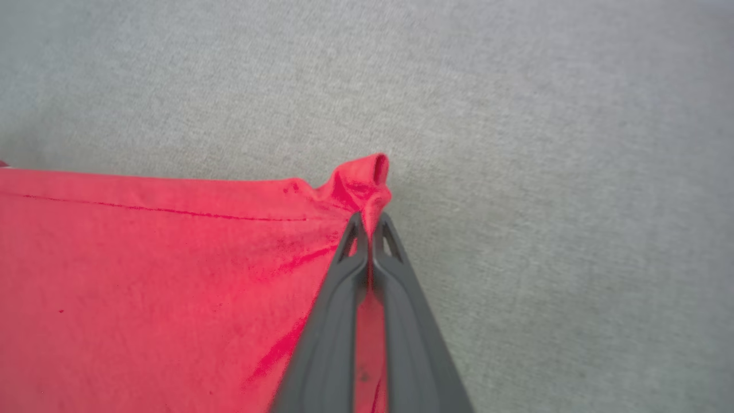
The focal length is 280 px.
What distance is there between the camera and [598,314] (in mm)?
148

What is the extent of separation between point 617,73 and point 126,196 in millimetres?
334

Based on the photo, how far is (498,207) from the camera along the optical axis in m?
0.163

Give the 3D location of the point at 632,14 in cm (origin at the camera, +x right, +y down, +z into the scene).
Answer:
(19.6, -13.8, 19.2)

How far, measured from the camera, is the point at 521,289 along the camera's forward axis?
0.154m

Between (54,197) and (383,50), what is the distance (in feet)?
0.805

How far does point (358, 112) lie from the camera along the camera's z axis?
185 mm

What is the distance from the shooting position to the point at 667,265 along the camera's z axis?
0.490ft

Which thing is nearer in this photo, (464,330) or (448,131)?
(464,330)

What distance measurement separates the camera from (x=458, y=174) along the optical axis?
169mm

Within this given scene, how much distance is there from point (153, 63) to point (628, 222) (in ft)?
1.132

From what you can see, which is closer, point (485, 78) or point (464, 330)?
point (464, 330)

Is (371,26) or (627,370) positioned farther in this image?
(371,26)

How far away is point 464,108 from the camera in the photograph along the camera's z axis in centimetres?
17.9

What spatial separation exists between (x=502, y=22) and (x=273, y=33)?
0.167 metres

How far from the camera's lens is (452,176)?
0.556ft

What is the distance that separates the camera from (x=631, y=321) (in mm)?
146

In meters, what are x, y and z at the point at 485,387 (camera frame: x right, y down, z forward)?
(0.065, 0.100, 0.147)

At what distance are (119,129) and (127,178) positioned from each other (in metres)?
0.050

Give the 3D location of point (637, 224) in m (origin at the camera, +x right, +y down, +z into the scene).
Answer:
(0.157, 0.013, 0.155)

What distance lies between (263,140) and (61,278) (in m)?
0.152
